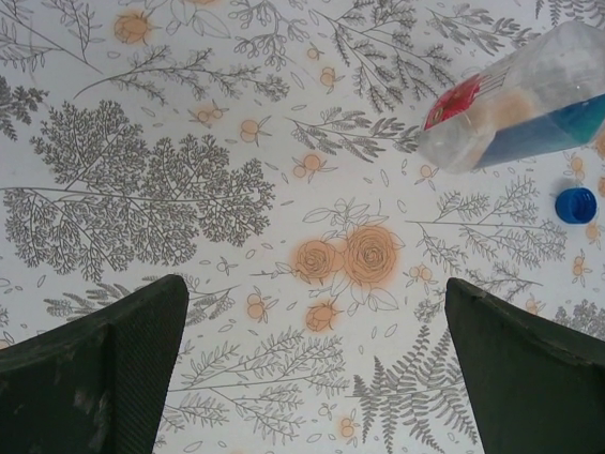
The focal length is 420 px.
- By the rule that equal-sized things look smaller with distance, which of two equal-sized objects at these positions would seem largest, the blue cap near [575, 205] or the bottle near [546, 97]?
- The bottle
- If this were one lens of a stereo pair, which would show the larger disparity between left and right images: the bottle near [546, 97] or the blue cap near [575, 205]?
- The bottle
